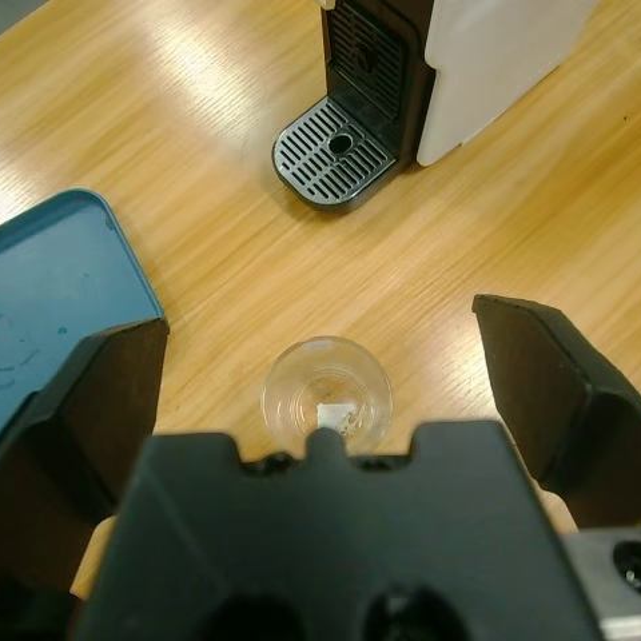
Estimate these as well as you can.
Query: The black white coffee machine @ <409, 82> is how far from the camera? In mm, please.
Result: 243 millimetres
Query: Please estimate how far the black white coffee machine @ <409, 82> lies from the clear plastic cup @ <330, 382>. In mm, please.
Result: 203 millimetres
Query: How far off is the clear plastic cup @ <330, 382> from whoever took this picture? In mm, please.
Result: 297 millimetres
